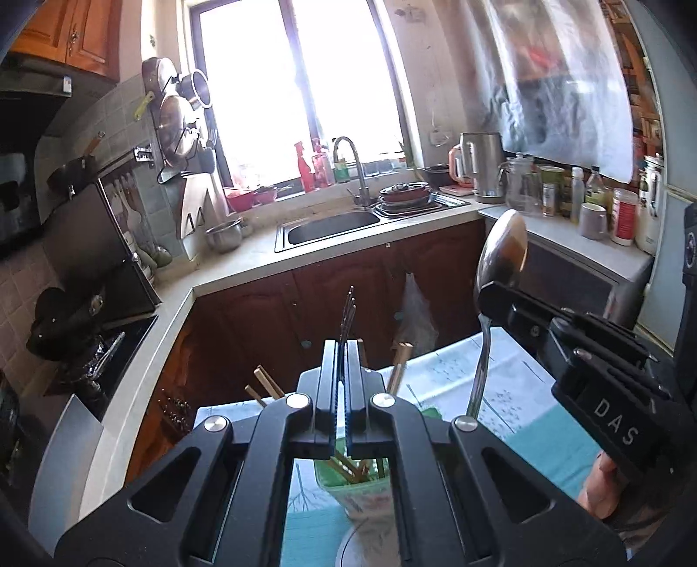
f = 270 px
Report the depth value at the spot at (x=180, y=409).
The depth is 50.6 cm.
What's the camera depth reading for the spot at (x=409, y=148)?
The spot at (x=409, y=148) sits about 137.9 cm away.
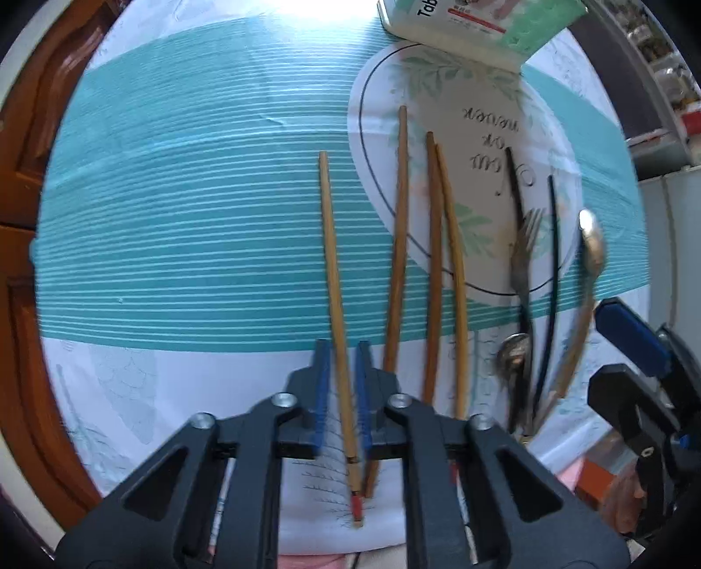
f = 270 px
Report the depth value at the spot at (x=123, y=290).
The depth is 11.3 cm.
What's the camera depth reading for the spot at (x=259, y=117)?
The spot at (x=259, y=117) sits about 12.3 cm away.
